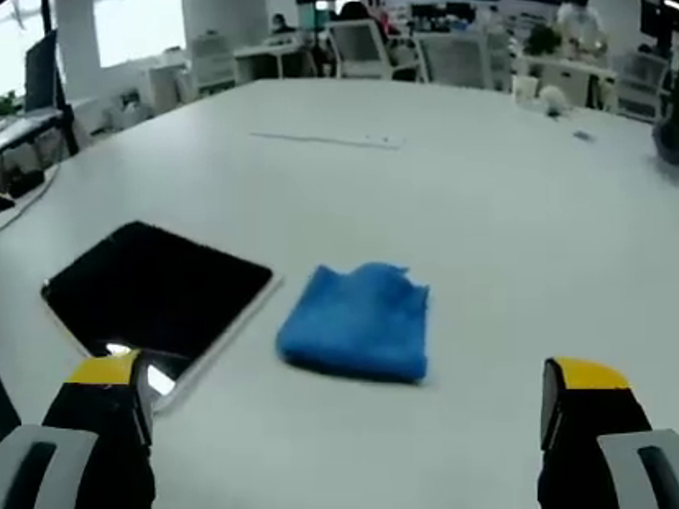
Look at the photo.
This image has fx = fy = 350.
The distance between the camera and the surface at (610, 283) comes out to 25 cm.
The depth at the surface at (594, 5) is 286 cm.
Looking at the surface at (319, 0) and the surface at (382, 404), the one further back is the surface at (319, 0).
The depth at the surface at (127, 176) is 51 cm.
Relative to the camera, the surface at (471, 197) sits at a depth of 39 cm.
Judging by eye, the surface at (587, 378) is 8 cm from the camera.
